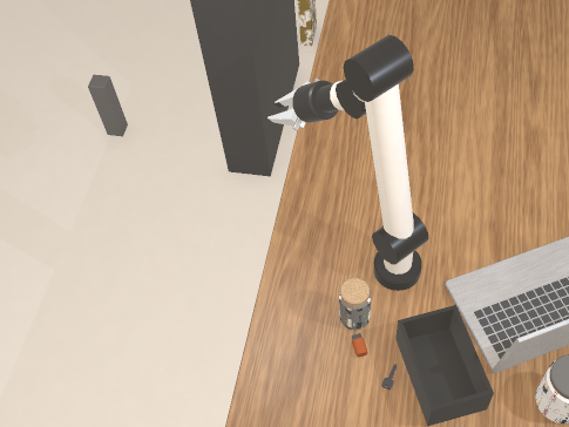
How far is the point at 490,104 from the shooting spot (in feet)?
5.86

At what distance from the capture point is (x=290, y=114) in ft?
5.02

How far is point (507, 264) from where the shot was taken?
152.8cm

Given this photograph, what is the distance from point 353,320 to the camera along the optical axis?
1.45m

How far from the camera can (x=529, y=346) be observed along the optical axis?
130.0 cm

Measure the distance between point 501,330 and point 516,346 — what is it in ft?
0.63

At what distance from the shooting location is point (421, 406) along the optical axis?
1.38 meters

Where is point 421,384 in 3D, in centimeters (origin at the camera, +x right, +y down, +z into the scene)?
(24.2, 30.1, 132.8)

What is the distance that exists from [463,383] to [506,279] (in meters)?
0.24

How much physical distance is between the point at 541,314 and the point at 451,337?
182 mm

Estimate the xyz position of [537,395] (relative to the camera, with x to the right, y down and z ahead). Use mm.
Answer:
(459, 330, 1358)

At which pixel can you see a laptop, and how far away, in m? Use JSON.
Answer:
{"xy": [542, 302], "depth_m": 1.474}

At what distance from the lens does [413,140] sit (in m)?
1.74

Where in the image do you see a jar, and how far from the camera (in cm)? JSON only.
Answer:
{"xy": [354, 304], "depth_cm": 139.6}

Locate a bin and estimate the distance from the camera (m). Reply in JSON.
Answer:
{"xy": [442, 365], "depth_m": 1.428}

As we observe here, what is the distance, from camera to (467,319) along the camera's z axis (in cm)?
146.7
